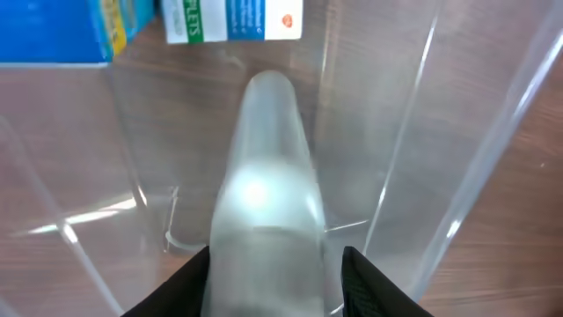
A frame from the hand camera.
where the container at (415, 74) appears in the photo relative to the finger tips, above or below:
above
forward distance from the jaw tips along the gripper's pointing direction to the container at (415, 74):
4.3 inches
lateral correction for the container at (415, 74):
right
